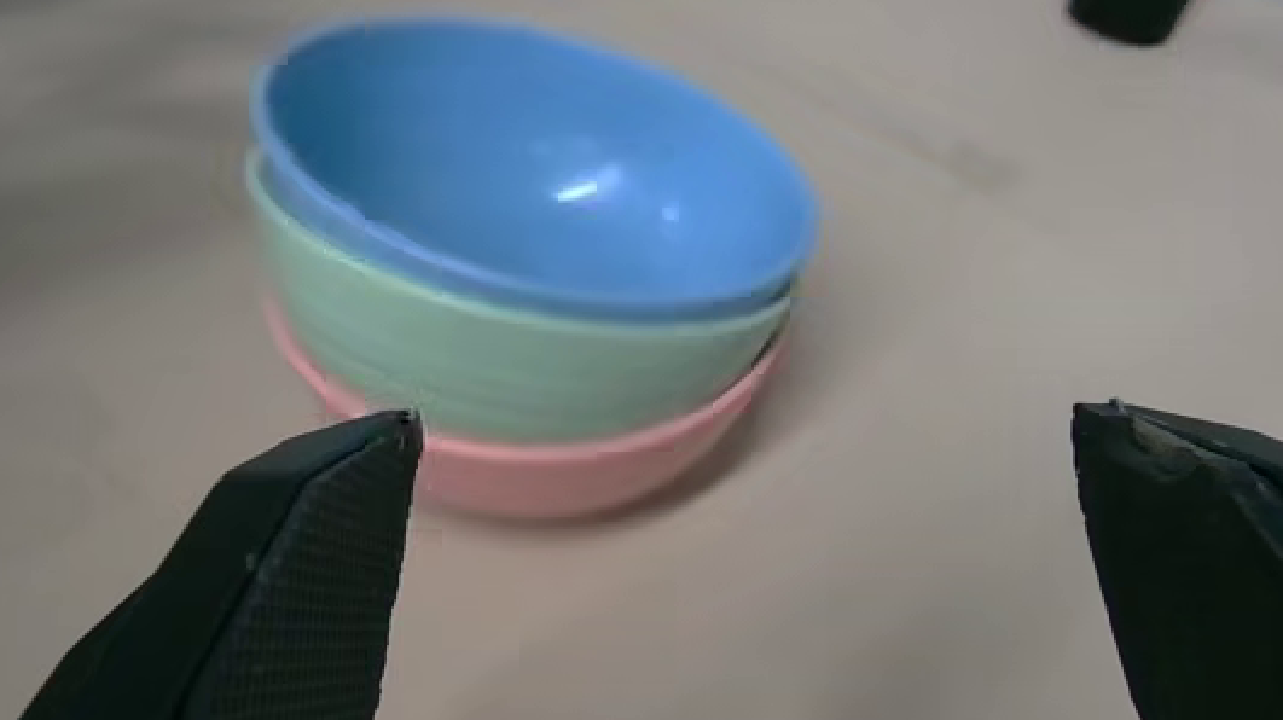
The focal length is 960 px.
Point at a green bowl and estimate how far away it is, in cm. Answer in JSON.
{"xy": [482, 346], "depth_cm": 19.0}
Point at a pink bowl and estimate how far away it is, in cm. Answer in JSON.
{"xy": [554, 469], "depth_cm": 20.7}
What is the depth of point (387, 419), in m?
0.095
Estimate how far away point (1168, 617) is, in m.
0.080
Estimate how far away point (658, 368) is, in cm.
20.1
